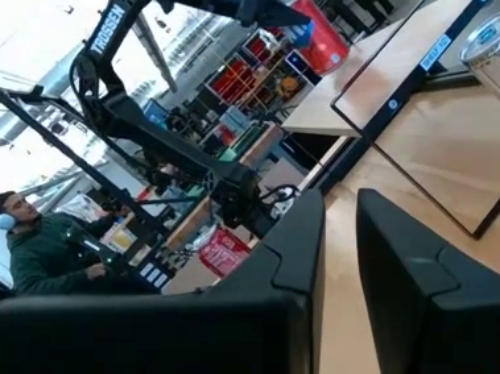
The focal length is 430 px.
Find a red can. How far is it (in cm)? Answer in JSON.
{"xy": [223, 253], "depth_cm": 65.9}
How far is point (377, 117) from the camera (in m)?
0.360
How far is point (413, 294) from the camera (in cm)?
6.8
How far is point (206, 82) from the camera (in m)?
3.895
